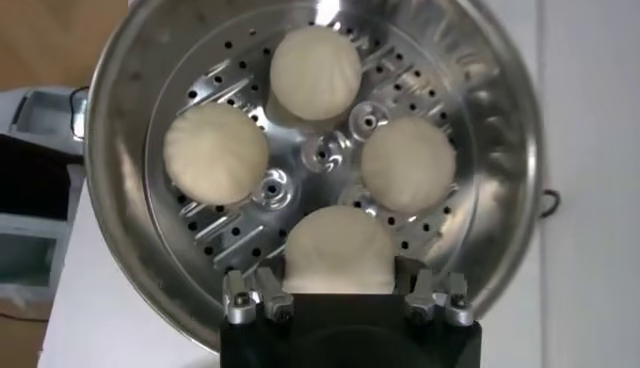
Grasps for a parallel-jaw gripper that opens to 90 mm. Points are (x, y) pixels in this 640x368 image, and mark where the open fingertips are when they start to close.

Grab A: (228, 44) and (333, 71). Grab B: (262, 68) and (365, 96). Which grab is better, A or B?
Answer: B

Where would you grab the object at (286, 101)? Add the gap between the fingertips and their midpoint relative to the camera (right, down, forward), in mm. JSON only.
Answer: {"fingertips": [[261, 68], [367, 89]], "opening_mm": 90, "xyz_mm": [-7, -88, 272]}

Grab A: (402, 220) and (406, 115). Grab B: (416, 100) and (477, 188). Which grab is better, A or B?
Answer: A

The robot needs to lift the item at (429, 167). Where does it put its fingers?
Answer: [[375, 119], [433, 215]]

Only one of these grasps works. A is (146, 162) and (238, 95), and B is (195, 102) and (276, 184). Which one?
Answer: B

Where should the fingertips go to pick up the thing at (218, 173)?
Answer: [[171, 196], [266, 120]]

